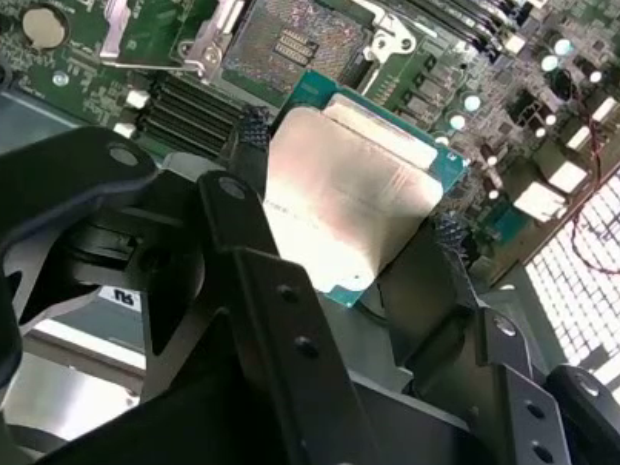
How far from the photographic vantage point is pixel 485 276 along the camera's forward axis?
356mm

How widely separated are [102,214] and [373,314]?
9.96 inches

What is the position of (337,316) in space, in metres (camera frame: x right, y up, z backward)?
(0.014, -0.044, -0.323)

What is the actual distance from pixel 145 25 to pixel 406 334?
0.749ft

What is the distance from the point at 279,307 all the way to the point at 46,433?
1.108 ft

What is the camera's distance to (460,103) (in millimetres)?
321

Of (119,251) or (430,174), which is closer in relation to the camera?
(119,251)

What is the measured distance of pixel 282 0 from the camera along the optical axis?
29.0cm

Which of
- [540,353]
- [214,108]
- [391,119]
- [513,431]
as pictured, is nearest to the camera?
[513,431]

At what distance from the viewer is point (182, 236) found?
105 millimetres

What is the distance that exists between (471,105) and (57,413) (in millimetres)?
303

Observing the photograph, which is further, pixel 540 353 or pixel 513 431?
pixel 540 353

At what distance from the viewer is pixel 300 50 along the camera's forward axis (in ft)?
1.00

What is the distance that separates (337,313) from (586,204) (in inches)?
5.48

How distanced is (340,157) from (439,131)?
0.653 feet

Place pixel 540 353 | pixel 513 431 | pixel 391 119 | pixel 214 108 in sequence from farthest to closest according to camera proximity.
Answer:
1. pixel 214 108
2. pixel 540 353
3. pixel 391 119
4. pixel 513 431

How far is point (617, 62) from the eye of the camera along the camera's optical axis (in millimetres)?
309

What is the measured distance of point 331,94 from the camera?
0.15 metres

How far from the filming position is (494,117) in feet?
1.07

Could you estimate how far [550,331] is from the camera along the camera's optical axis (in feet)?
0.98

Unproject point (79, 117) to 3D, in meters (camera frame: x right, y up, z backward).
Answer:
(-0.125, 0.062, -0.328)

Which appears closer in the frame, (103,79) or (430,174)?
(430,174)

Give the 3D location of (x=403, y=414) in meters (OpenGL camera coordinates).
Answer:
(0.013, -0.026, -0.086)
